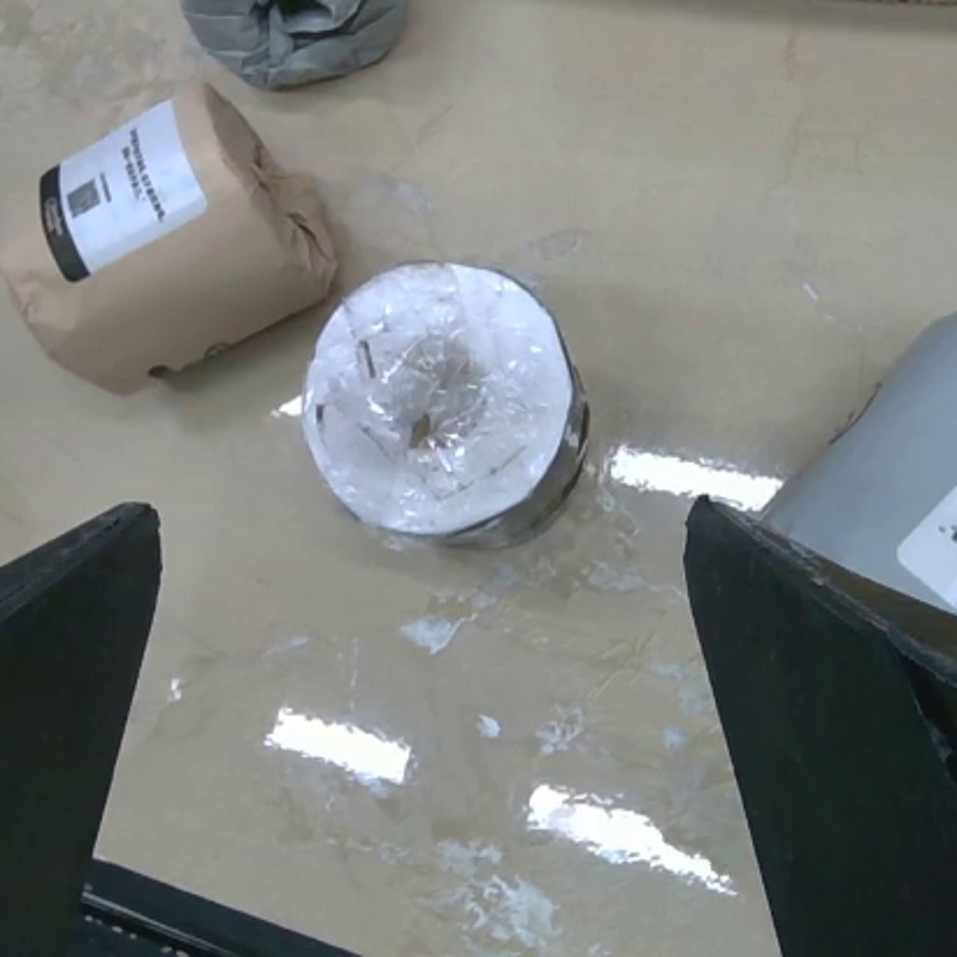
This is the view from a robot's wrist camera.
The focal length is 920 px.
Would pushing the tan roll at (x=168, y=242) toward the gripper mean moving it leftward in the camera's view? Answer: No.
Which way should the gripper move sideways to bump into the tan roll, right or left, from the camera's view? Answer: Left.
